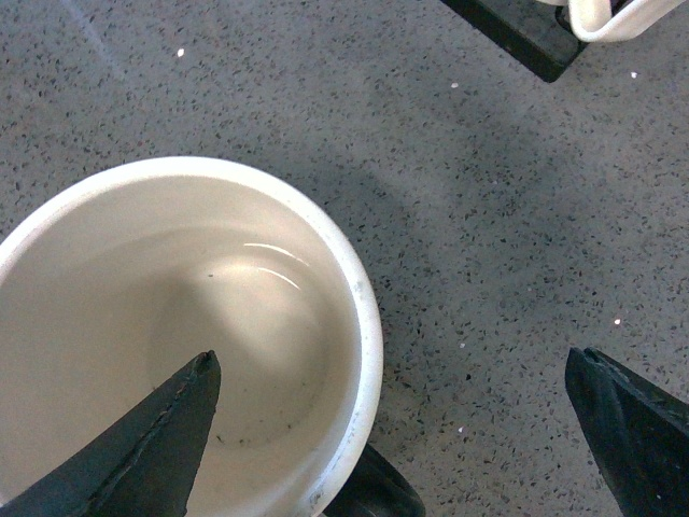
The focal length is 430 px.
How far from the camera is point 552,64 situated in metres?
0.220

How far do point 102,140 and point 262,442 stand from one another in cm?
15.8

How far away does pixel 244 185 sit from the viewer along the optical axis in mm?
109

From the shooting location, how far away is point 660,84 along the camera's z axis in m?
0.232

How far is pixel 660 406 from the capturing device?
2.96 inches

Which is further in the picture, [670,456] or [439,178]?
[439,178]

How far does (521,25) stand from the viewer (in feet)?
0.732

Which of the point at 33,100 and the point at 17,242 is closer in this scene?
the point at 17,242

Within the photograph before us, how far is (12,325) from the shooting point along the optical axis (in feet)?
0.349

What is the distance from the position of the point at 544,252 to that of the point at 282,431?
14.5 cm

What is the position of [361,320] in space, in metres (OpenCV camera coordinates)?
(0.004, 0.013, 0.102)

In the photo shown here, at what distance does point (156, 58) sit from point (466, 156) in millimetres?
164

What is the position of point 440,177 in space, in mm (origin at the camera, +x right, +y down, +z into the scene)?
(47, -42, 209)

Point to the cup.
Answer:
(324, 270)

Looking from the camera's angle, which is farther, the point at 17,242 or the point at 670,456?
the point at 17,242

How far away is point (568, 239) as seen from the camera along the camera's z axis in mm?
206

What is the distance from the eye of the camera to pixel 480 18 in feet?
0.750

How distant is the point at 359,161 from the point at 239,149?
0.058 meters
